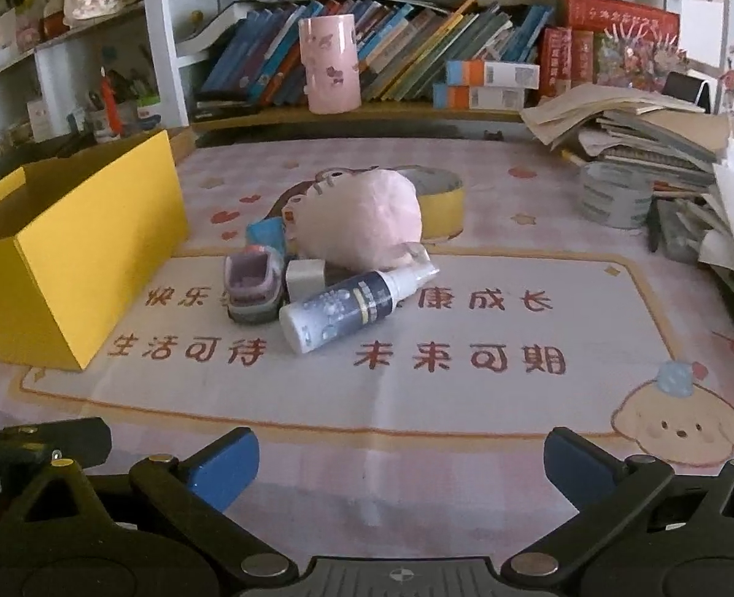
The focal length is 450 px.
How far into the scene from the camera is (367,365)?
28.7 cm

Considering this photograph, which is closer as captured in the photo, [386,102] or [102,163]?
[102,163]

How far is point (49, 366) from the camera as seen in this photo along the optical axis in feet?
1.001

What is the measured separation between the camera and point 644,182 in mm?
421

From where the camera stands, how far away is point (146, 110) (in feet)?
2.670

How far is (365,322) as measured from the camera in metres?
0.304

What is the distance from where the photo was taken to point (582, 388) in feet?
0.833

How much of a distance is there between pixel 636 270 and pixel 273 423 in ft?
1.052

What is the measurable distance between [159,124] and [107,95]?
13.3cm

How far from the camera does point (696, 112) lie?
446 millimetres

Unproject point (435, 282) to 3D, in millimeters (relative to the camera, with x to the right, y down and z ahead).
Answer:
(53, -13, 356)

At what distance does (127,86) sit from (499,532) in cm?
112.9

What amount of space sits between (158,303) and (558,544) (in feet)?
1.222

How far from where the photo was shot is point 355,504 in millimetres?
211

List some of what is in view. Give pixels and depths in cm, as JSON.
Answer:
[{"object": "bottle", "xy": [355, 301], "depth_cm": 29.7}, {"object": "bench", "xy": [477, 406], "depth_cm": 25.3}]

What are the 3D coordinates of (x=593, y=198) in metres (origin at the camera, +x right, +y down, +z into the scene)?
(0.228, -0.105, 0.420)

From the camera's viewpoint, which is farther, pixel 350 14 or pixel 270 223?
pixel 350 14

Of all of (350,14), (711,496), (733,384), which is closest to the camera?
(711,496)
